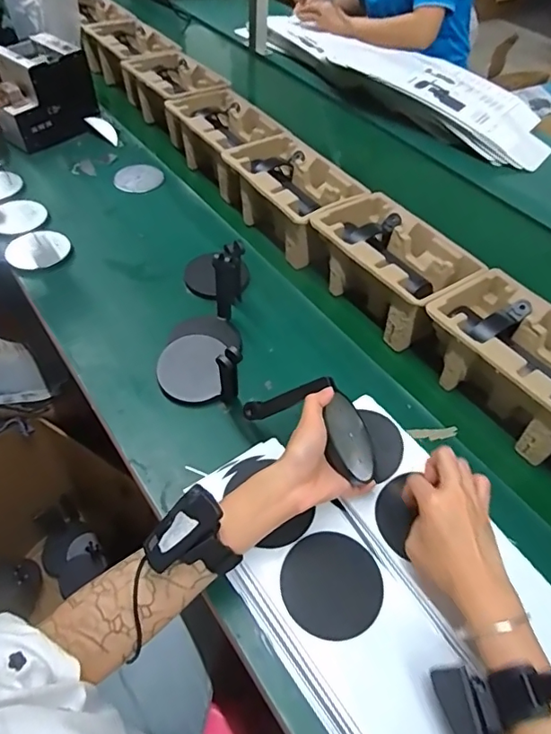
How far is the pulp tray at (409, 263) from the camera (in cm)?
74.3
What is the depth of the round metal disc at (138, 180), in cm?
95.8
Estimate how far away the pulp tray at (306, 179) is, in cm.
86.4
